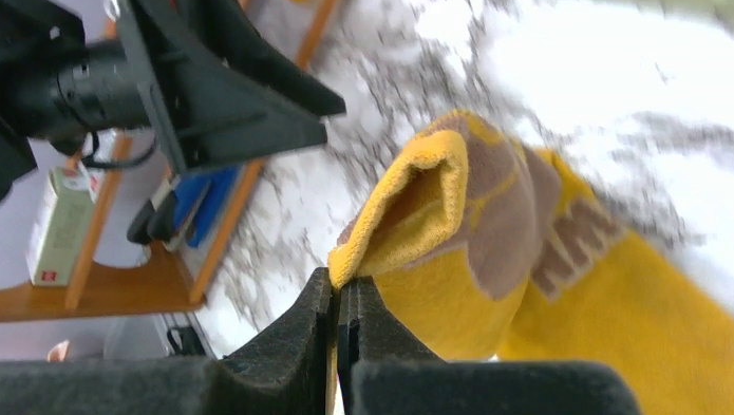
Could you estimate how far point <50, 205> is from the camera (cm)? 44.5 centimetres
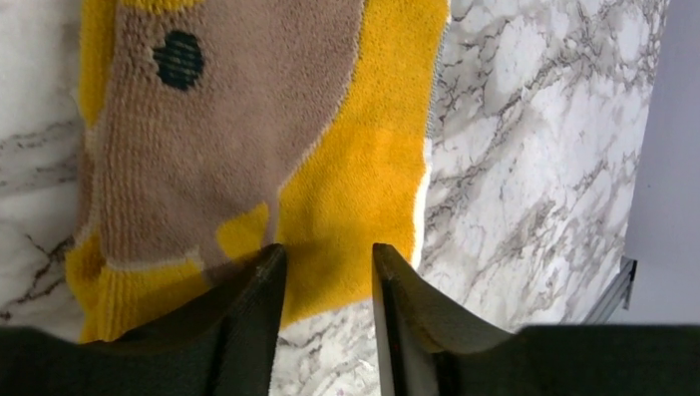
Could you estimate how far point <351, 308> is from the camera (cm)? 19.7 centimetres
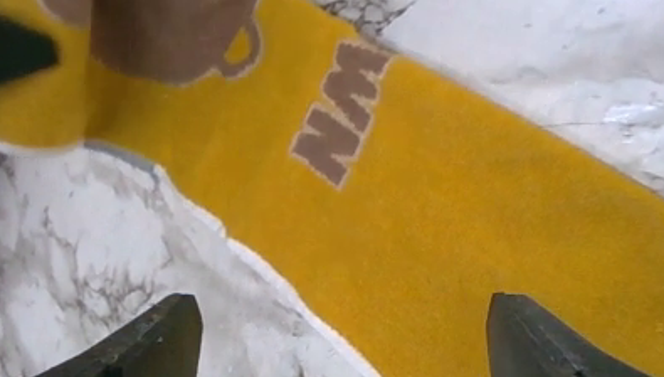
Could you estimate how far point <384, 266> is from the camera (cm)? 30.8 centimetres
